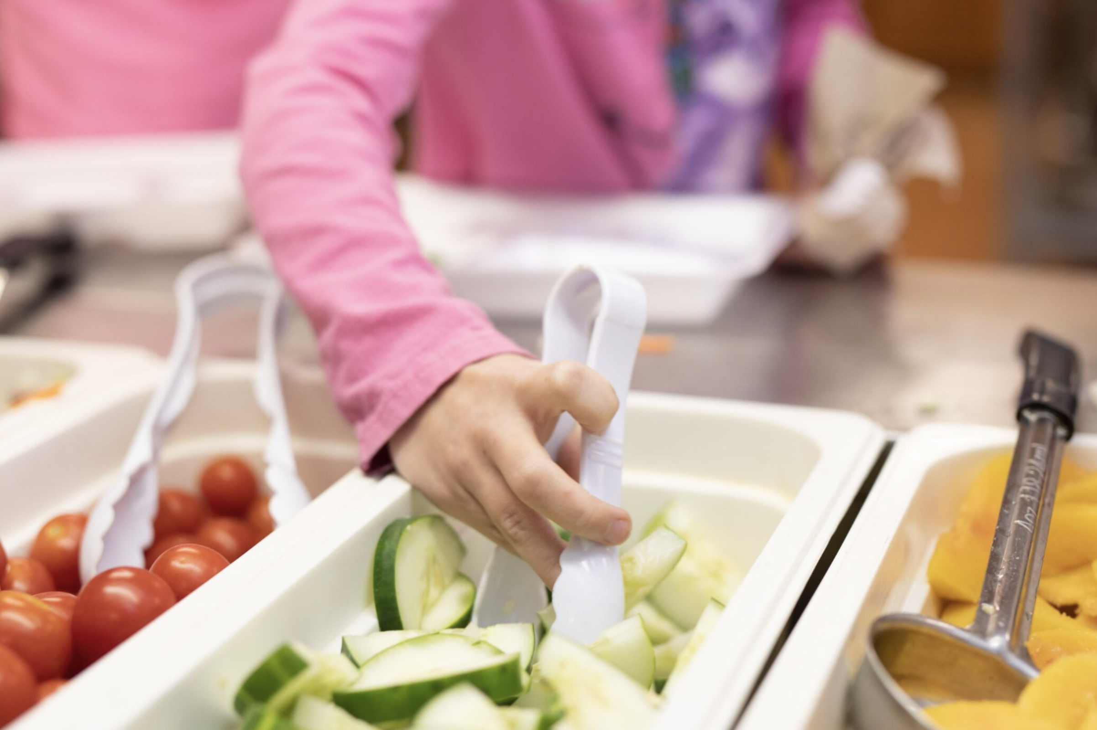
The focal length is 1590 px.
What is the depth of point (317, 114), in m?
0.78
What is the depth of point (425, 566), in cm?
63.4
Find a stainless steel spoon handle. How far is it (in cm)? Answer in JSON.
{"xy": [1029, 493], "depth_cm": 62.8}
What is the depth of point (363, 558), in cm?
63.3
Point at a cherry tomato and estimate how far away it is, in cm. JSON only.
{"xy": [117, 609], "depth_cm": 57.2}
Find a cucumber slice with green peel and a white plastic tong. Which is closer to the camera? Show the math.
Cucumber slice with green peel: at (429, 675), depth ≈ 54.0 cm
White plastic tong: at (586, 565), depth ≈ 60.3 cm
Depths: 54.0 < 60.3
Closer: cucumber slice with green peel
